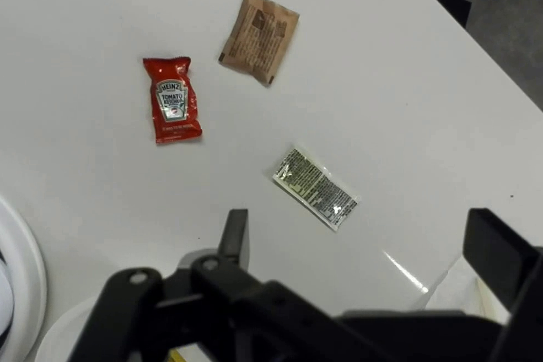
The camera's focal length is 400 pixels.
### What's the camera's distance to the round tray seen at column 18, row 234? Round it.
Estimated at 0.33 m.

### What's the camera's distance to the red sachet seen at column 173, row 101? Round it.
Estimated at 0.33 m.

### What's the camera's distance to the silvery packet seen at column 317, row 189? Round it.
Estimated at 0.36 m.

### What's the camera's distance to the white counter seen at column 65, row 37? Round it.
Estimated at 0.33 m.

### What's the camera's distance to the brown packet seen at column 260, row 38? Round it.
Estimated at 0.34 m.

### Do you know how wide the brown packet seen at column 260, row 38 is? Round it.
Approximately 0.05 m.

